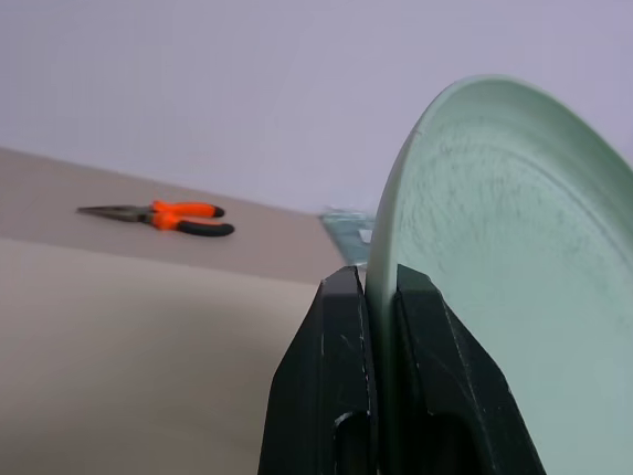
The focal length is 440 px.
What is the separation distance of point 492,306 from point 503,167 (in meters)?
0.056

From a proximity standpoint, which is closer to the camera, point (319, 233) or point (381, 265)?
point (381, 265)

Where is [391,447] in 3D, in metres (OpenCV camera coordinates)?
(0.012, 0.034, 0.069)

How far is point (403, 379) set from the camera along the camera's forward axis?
67 millimetres

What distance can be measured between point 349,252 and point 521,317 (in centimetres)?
44.7

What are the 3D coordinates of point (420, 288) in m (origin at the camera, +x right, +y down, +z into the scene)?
(0.019, 0.009, 0.078)

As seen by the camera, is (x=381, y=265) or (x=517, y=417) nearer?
(x=517, y=417)

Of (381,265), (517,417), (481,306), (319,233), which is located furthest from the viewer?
(319,233)

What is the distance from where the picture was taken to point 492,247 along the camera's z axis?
15.0cm

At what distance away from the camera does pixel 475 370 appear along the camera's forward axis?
0.210ft

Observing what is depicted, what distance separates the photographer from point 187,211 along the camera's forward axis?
507 millimetres

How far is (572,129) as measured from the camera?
0.180 m

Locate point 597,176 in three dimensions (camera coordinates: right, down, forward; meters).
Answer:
(0.126, -0.028, 0.190)

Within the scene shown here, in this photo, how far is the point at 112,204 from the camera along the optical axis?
0.491 metres

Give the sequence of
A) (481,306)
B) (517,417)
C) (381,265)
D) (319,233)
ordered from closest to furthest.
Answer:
1. (517,417)
2. (381,265)
3. (481,306)
4. (319,233)

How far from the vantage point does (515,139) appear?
0.557ft

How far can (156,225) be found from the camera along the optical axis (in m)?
0.485

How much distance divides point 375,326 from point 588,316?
139 mm

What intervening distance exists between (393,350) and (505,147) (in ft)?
0.401

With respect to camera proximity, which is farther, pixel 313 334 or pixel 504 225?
pixel 504 225

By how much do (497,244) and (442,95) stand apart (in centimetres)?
5.5

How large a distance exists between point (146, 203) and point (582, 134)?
1.527 feet

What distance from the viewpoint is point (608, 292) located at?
185 millimetres
